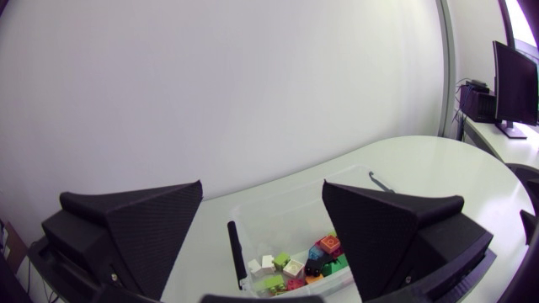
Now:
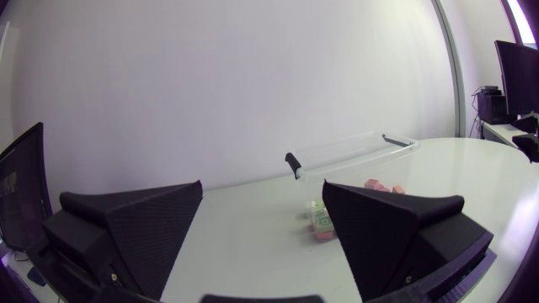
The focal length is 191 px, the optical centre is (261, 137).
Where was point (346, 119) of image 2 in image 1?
[314, 118]
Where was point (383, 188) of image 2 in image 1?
hidden
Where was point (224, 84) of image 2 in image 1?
[149, 85]
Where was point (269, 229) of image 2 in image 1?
[222, 288]
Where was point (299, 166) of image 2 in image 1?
[243, 275]
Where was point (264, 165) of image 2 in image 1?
[211, 181]
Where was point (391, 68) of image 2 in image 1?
[374, 52]
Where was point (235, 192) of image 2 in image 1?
hidden
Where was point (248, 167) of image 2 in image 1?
hidden
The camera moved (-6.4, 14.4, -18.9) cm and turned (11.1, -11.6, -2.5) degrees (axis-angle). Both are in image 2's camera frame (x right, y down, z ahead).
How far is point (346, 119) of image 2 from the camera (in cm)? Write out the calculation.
Match in image 1: (314, 118)
Lens distortion: too large to triangulate
Depth by eye ≈ 77.7 cm
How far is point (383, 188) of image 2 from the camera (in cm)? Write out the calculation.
Match in image 1: hidden, so can't triangulate
Depth by eye ≈ 32.7 cm
